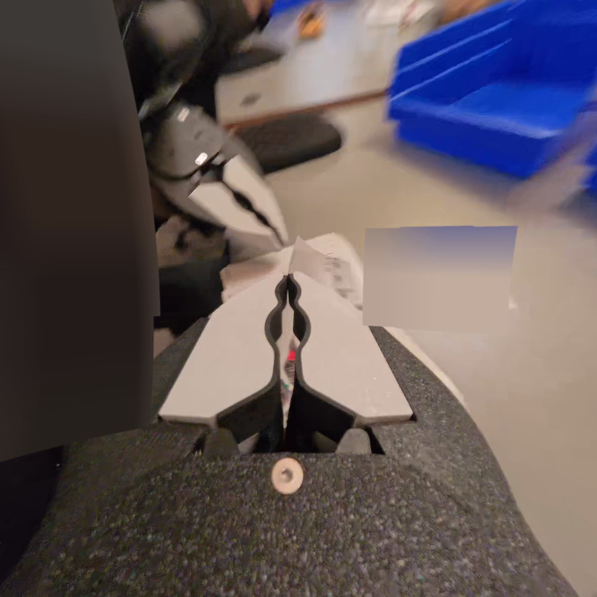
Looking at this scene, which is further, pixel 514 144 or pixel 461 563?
pixel 514 144

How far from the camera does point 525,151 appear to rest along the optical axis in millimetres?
281

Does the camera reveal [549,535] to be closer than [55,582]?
No

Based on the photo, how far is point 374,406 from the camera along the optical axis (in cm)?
6.8

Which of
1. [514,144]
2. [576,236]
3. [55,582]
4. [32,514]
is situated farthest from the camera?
[514,144]

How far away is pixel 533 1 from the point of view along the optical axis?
0.393 meters

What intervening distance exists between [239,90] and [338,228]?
46.5cm

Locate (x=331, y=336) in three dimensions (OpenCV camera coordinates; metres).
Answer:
(0.011, 0.012, 0.088)

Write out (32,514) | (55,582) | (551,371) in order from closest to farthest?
(55,582) → (32,514) → (551,371)

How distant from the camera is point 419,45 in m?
0.336

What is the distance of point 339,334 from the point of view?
8.9 cm

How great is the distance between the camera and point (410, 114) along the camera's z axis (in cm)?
34.6

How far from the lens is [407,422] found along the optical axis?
0.214 feet

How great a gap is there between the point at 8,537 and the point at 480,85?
739 mm

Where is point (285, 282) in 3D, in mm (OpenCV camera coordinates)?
(-6, -7, 121)

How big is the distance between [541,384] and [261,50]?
82.5cm

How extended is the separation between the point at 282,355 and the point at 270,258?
0.112m

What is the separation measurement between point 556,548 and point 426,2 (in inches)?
47.99

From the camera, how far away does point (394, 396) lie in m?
0.070

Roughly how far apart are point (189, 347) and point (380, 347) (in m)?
0.060

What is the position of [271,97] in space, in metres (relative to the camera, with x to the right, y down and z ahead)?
(-0.054, -0.392, 0.507)

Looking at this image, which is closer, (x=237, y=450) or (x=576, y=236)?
(x=237, y=450)

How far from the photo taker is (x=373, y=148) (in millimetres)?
390
